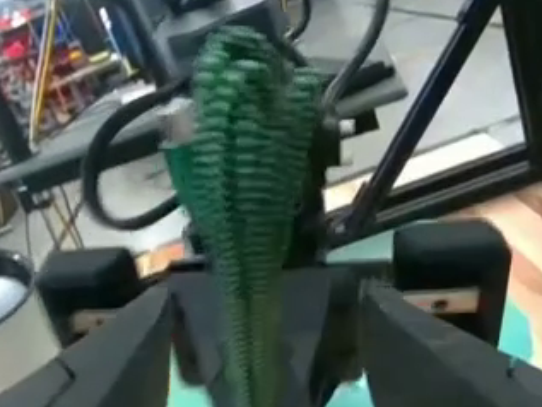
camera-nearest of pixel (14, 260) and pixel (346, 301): Pixel (346, 301)
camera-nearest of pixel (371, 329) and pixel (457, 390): Pixel (457, 390)
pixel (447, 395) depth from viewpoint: 3in
